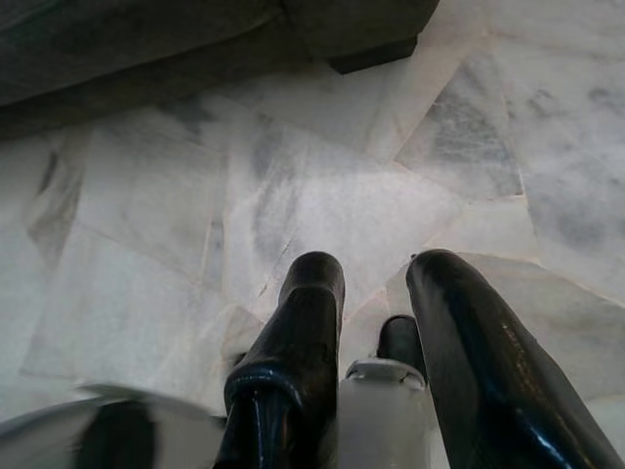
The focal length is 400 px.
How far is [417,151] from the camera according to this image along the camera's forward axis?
62.5 centimetres

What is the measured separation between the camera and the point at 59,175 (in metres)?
0.866

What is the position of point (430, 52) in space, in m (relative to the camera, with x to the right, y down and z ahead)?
(0.195, -0.288, 0.629)

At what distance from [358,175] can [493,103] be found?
0.232 m

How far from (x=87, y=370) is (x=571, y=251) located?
0.893 metres

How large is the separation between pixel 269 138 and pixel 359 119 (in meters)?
0.166

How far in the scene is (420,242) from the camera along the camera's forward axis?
612 mm

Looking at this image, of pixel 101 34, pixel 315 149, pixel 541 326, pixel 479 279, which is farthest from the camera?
pixel 315 149

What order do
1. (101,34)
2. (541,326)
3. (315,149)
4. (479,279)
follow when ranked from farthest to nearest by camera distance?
(315,149) → (541,326) → (101,34) → (479,279)

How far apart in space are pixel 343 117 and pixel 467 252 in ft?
0.979

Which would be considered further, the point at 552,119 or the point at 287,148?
the point at 287,148

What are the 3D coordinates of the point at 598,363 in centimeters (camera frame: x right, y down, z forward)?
(40.2, 18.5, 54.1)

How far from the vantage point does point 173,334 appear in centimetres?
73.0

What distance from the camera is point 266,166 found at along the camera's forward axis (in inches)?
27.70

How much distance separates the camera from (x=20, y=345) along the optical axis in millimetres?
860

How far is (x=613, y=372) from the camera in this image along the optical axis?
21.12 inches

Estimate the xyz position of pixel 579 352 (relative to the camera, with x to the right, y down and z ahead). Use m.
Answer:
(0.380, 0.170, 0.547)

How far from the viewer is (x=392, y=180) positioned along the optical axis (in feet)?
2.078

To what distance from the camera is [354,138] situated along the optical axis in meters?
0.658

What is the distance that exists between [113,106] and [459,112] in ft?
1.976

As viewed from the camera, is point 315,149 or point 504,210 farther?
point 315,149

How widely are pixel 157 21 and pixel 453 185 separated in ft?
1.486
